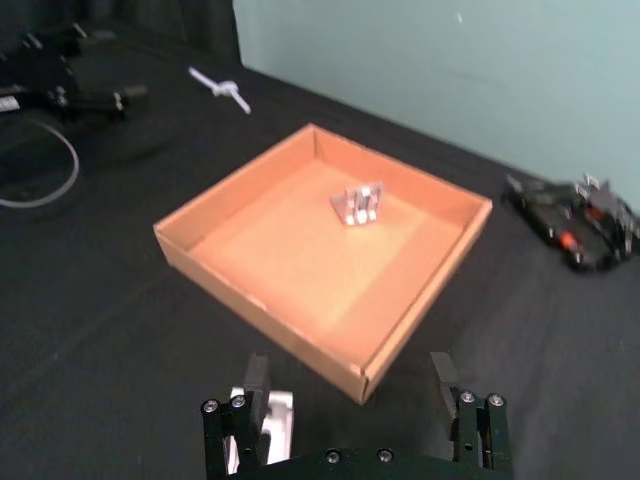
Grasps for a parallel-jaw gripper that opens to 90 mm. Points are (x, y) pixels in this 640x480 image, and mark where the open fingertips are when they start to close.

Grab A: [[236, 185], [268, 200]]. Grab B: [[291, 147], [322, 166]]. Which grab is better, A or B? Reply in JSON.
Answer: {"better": "A", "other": "off_balance"}

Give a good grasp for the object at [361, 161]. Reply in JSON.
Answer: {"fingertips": [[174, 303], [248, 278]]}

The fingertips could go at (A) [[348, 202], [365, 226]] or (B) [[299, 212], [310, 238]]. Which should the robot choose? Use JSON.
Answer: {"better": "A", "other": "misses"}

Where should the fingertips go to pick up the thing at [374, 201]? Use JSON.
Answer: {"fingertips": [[315, 211], [402, 205]]}

